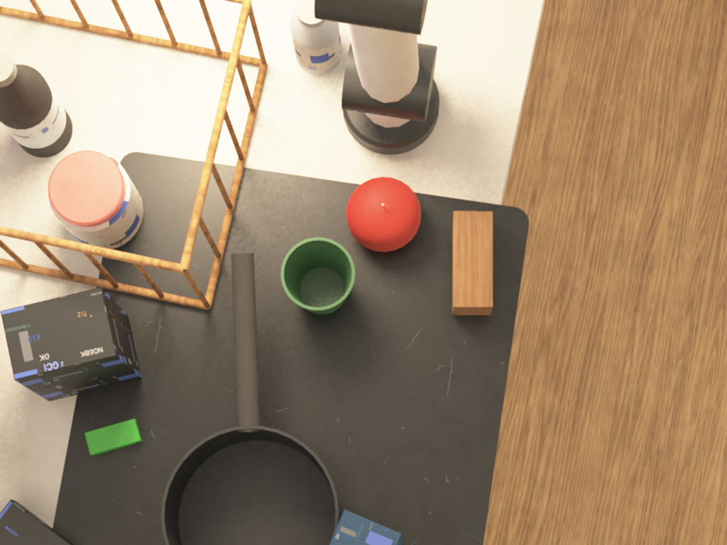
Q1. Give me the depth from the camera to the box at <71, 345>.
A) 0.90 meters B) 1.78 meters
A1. B) 1.78 meters

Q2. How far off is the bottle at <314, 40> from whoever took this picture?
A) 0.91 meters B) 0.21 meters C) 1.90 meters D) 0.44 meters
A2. C) 1.90 meters

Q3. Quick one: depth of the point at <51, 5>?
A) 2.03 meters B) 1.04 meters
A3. A) 2.03 meters

